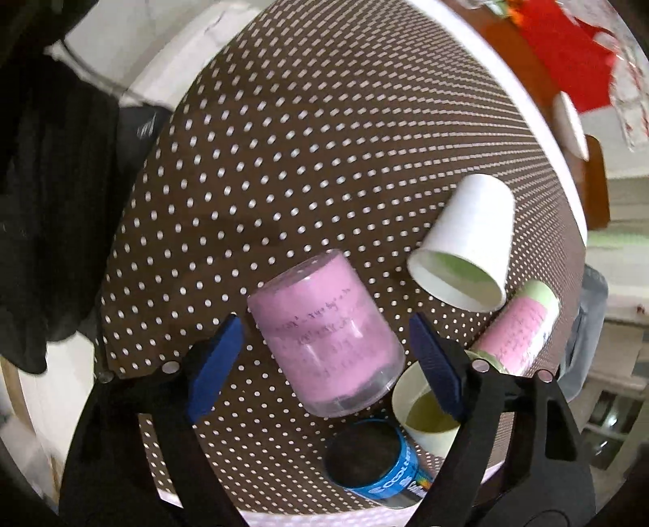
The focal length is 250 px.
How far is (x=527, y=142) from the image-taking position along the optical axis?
9.08 inches
